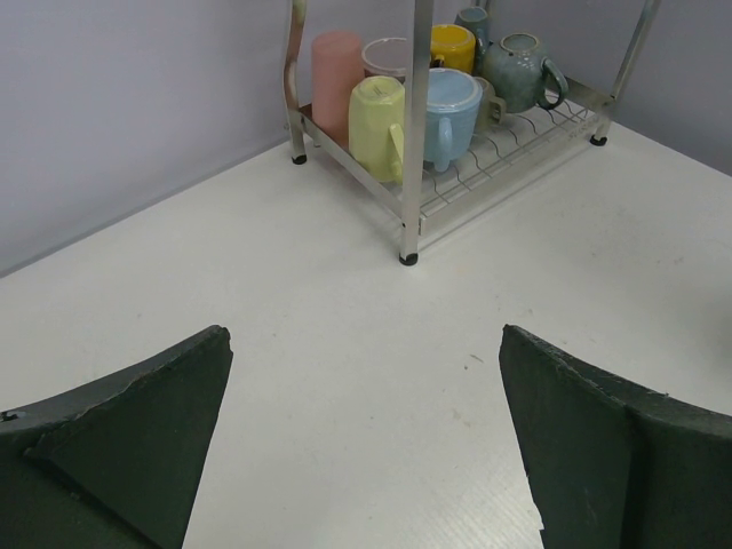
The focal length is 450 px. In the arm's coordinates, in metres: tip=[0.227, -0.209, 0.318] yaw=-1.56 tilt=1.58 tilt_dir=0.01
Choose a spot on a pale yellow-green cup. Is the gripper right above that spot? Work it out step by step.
Pale yellow-green cup: pixel (378, 97)
Going straight down, the gripper lands at: (378, 528)
Offset right in the image ≈ 0.003 m
Offset up in the image ≈ 0.408 m
Image right, in the arm's axes = (cos(yaw), sin(yaw)) = (cos(-1.56), sin(-1.56)) = (0.011, -1.000)
Image up, in the arm's axes = (-sin(yaw), cos(yaw)) = (1.000, 0.011)
Move = offset right × image right + offset up × image up = 0.003 × (0.011, -1.000) + 0.408 × (1.000, 0.011) = (0.408, 0.001) m
Goal = tip + move = (0.227, -0.209) + (0.408, 0.001) = (0.635, -0.208) m
Length of the move = √(0.408² + 0.001²) = 0.408 m
Lined up (within 0.02 m)? 0.408 ≥ 0.02, so no
